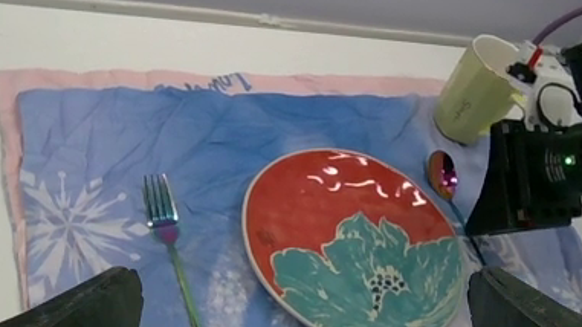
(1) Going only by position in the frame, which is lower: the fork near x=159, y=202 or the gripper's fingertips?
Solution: The gripper's fingertips.
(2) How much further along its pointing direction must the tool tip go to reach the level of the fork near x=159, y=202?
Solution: 240 mm.
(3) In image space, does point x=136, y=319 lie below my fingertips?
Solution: Yes.
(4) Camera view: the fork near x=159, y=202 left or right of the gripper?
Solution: Left.
